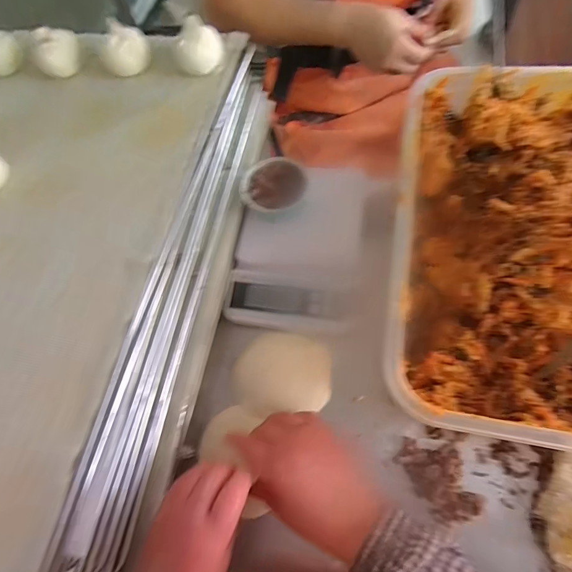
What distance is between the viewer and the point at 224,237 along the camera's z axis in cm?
44.1

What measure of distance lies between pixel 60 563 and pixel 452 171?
0.500m

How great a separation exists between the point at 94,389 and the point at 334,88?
599mm

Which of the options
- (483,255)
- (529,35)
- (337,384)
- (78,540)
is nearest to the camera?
(78,540)

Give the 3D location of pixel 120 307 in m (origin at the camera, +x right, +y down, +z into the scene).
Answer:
(-0.149, 0.020, 0.333)

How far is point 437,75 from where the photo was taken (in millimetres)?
409

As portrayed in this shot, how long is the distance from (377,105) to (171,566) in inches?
27.59

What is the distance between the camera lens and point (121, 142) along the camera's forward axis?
0.418 m

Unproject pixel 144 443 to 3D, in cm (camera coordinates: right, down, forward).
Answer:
(-12.9, 14.4, 33.7)

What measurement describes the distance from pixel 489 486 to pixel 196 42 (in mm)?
568

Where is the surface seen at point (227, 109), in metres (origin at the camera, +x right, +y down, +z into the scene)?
(-0.071, -0.215, 0.445)

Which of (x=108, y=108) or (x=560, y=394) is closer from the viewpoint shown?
(x=560, y=394)

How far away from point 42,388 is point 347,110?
0.623 meters

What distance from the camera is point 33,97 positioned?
0.453 meters

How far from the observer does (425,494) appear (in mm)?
351

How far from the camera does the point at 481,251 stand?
343 mm

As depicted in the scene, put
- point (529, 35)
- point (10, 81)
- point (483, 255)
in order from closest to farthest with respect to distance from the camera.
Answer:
point (483, 255) < point (10, 81) < point (529, 35)

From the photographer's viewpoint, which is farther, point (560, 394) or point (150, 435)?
point (150, 435)

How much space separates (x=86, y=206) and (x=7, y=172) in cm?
15.4

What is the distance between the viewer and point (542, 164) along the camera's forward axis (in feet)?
1.233

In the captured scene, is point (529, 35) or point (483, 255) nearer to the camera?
point (483, 255)

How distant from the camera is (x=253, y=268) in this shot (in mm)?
453

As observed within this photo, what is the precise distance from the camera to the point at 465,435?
36.7cm
